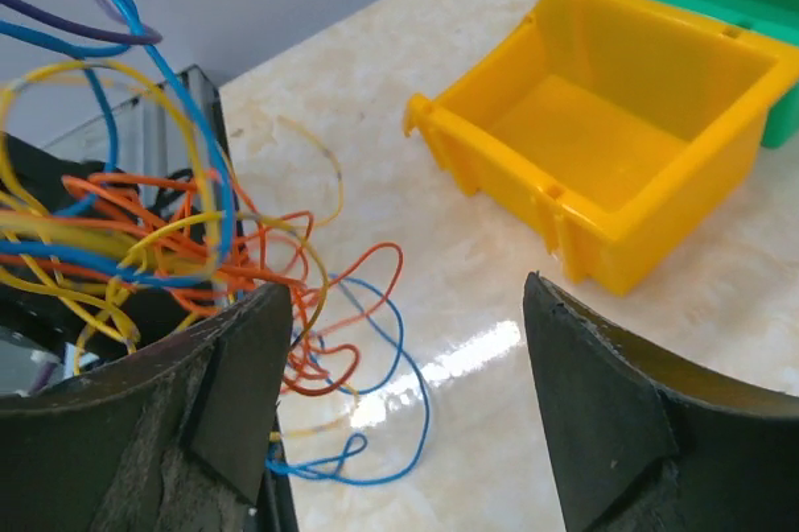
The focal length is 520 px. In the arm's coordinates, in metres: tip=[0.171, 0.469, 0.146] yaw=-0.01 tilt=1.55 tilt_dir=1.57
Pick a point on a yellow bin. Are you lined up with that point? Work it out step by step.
Yellow bin: at (612, 122)
Where the gripper would land, going straight down: (495, 424)
Gap right in the image ≈ 0.092 m
Gap up in the image ≈ 0.170 m
Image right, in the arm's axes = (cos(yaw), sin(yaw)) = (cos(-0.01), sin(-0.01)) = (1.000, -0.010)
Image up, in the arm's axes = (-sin(yaw), cos(yaw)) = (0.010, 1.000)
Move = gap right × image right + gap up × image up = 0.092 × (1.000, -0.010) + 0.170 × (0.010, 1.000) = (0.094, 0.169) m
Goal = tip + move = (0.171, 0.469) + (0.094, 0.169) = (0.265, 0.638) m
Distance to move = √(0.094² + 0.169²) = 0.193 m
Lined up (within 0.02 m)? 0.193 ≥ 0.02, so no
